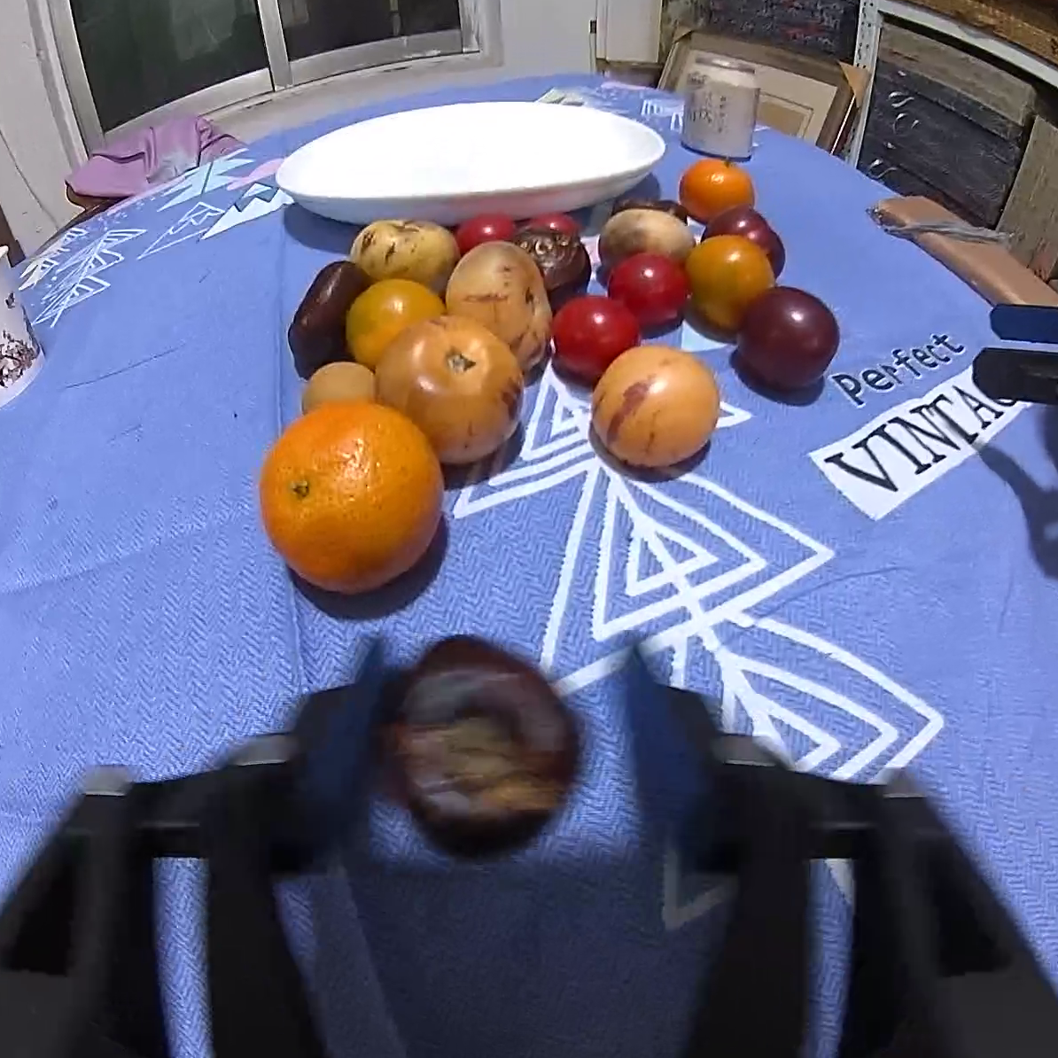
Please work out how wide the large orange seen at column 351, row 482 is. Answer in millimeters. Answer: 44 mm
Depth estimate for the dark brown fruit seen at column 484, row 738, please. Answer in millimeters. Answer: 97 mm
